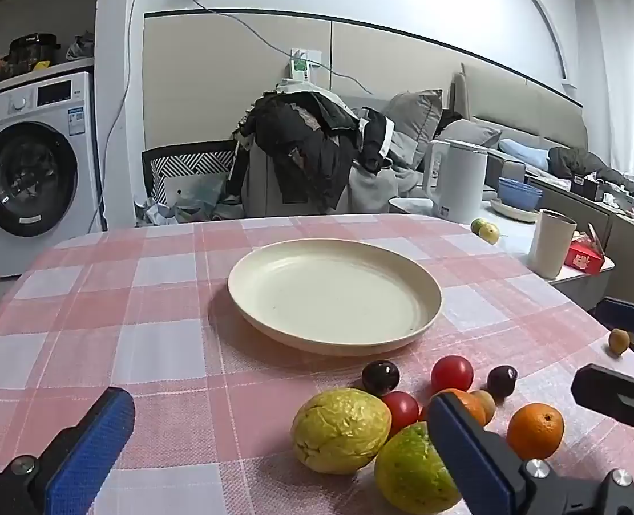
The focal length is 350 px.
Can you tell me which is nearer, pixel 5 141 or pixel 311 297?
pixel 311 297

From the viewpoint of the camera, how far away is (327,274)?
392 millimetres

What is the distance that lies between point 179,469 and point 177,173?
2171 millimetres

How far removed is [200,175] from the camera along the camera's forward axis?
2.109 m

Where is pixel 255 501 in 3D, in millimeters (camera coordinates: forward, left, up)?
(151, 30, -129)

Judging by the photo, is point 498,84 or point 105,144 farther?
point 498,84

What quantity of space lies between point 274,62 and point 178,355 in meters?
2.254

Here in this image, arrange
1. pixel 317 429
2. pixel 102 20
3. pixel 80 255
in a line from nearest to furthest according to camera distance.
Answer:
pixel 317 429 → pixel 80 255 → pixel 102 20

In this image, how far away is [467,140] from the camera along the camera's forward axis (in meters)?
1.733

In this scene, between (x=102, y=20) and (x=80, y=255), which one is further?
(x=102, y=20)

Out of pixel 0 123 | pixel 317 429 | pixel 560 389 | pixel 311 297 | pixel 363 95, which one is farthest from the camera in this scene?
pixel 363 95

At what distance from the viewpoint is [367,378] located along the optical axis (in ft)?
0.766

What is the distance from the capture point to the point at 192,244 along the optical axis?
18.46 inches

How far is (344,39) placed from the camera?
2.065 m

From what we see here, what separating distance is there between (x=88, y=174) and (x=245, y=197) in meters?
0.842

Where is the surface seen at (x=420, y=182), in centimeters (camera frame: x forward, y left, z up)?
(153.1, -47.2, 34.4)

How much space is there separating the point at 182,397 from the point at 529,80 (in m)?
3.433

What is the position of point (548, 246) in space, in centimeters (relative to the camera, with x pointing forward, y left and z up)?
(68.1, -53.5, 3.8)

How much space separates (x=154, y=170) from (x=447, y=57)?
89.23 inches

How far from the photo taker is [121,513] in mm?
127

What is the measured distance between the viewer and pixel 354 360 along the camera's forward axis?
0.269m

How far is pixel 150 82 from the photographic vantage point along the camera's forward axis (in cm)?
188.1

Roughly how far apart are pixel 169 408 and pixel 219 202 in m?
2.022
